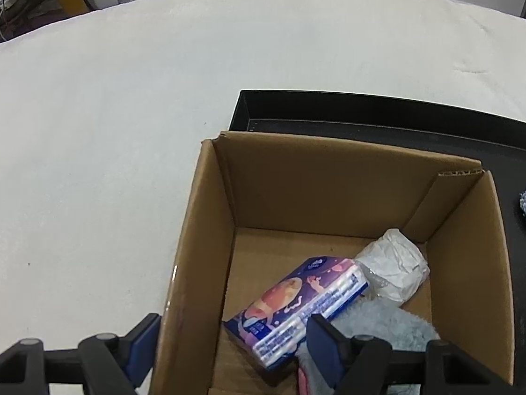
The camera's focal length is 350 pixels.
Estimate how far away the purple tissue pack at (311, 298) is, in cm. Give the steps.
True span ≈ 7.1 cm
Edges: (245, 350), (357, 263)
Span in the image = √((357 - 245)² + (350 - 263)²) = 142 px
Distance = focal length × true span / span in the image = 350 × 7.1 / 142 = 17.5 cm
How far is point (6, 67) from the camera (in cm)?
48.9
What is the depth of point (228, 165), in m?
0.18
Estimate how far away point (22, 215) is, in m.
0.30
